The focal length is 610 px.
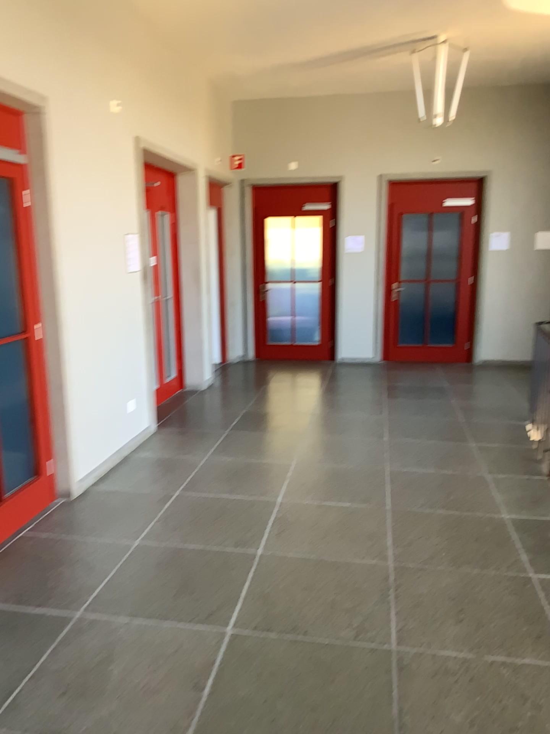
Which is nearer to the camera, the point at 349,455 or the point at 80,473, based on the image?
the point at 80,473

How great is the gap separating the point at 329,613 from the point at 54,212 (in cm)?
271

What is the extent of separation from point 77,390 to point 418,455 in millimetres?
2512

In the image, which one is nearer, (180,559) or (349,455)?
(180,559)

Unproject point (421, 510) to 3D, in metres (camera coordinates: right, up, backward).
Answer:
(0.89, -0.92, -3.69)

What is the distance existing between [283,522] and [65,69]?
3.08m

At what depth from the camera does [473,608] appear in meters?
2.73

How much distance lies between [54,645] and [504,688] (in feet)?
5.78

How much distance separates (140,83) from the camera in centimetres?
493

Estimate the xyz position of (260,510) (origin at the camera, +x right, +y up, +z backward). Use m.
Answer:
(-0.08, -0.92, -3.71)

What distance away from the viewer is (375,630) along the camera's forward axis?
2.56m

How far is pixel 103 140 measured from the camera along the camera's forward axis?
430cm

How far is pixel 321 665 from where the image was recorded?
2.36 metres

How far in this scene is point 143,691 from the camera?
7.28 feet

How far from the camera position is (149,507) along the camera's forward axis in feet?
12.3

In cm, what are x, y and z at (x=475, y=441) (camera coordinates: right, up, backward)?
(161, -66, -486)

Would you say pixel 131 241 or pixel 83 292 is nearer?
pixel 83 292

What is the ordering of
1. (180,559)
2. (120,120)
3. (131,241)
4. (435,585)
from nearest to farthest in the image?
1. (435,585)
2. (180,559)
3. (120,120)
4. (131,241)

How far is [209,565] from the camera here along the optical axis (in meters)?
3.09

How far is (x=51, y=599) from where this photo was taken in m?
2.79

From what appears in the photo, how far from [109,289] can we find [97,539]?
189cm

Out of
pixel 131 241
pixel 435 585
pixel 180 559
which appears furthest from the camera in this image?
pixel 131 241

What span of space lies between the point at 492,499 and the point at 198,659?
225cm
